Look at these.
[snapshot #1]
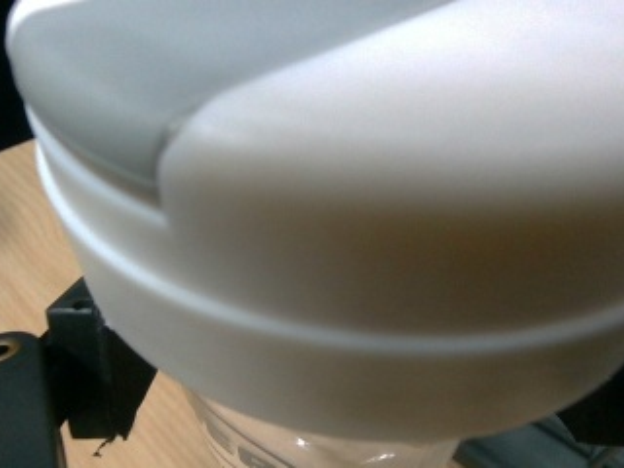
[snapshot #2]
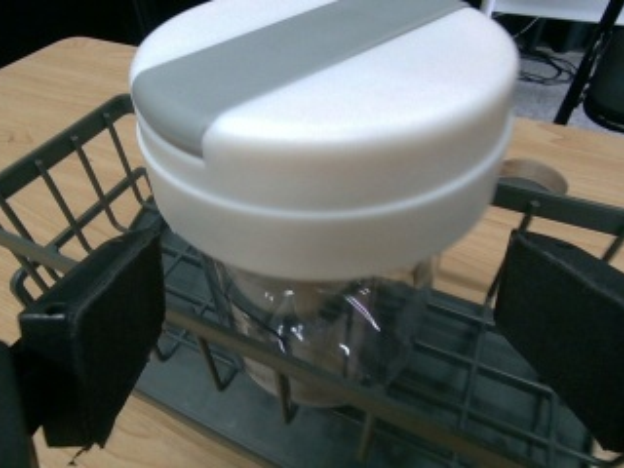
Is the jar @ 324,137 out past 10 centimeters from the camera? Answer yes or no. no
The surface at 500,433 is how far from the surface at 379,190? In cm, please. 13.9
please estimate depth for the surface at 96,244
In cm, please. 26.6
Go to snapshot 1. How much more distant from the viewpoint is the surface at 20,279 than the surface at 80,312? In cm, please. 22.3
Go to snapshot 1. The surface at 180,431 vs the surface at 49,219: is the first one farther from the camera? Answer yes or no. no
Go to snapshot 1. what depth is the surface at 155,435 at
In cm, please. 20.8
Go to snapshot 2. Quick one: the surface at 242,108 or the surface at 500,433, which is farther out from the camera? surface at 500,433
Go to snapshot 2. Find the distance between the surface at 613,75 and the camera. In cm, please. 74.1
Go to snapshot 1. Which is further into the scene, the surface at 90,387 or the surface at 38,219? surface at 38,219
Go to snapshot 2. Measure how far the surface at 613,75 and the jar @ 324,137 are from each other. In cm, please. 88.2
